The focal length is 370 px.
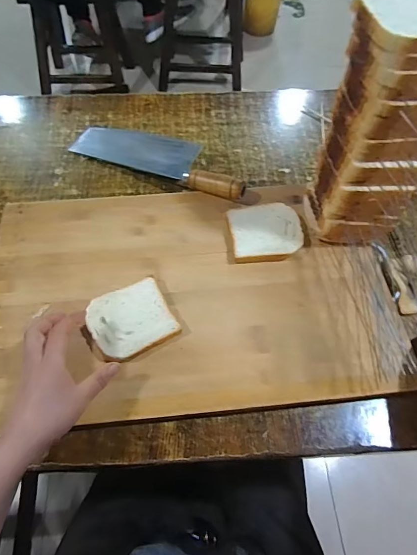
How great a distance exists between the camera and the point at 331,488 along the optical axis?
1007mm

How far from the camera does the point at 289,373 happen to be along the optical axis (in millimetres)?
448

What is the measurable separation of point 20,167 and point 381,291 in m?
0.606

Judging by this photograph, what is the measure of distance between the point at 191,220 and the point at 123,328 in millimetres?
202

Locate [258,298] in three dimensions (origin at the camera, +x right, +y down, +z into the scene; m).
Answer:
(0.067, 0.029, 0.499)

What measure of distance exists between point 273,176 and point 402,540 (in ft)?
3.181

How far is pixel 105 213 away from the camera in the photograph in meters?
0.568

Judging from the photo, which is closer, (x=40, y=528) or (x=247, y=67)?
(x=40, y=528)

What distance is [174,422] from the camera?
16.93 inches

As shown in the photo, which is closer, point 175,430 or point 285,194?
point 175,430

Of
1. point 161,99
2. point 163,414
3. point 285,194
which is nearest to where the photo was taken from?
point 163,414

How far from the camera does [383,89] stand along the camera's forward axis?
1.300ft

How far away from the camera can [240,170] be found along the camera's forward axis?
0.656 meters

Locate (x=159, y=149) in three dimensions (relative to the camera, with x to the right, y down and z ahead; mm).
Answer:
(-84, -214, 646)

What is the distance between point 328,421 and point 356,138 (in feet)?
1.075

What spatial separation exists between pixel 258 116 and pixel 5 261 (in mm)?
521

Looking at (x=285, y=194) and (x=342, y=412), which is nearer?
(x=342, y=412)

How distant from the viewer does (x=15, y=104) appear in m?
0.725

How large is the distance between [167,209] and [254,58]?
179.4cm

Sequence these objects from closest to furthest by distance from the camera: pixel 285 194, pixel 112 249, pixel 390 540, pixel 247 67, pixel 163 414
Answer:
1. pixel 163 414
2. pixel 112 249
3. pixel 285 194
4. pixel 390 540
5. pixel 247 67

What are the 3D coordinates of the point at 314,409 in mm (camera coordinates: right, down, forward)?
(127, 159, 441)

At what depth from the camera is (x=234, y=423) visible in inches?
17.05

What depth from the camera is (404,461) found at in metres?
0.997
